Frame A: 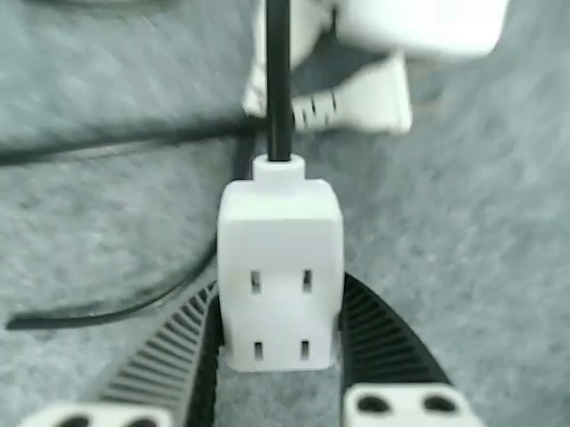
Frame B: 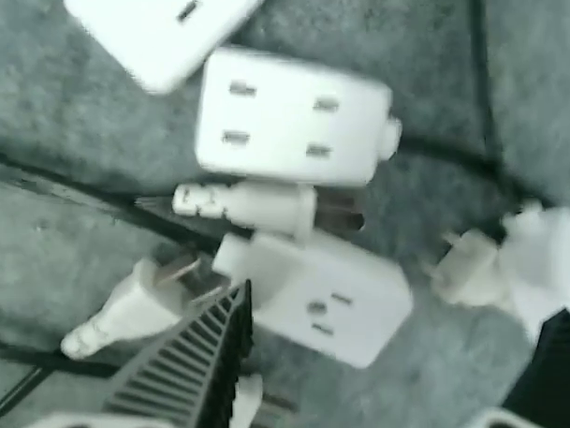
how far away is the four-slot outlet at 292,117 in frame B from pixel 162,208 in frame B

45 mm

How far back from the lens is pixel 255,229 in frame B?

122 mm

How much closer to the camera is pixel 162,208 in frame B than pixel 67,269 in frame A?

25 mm

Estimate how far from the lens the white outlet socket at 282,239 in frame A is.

96 mm

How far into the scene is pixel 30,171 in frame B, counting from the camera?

107 mm

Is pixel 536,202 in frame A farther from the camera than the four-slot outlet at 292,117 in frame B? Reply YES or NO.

YES

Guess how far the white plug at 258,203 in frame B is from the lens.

113 mm

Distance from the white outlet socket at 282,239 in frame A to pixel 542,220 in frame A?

122 mm

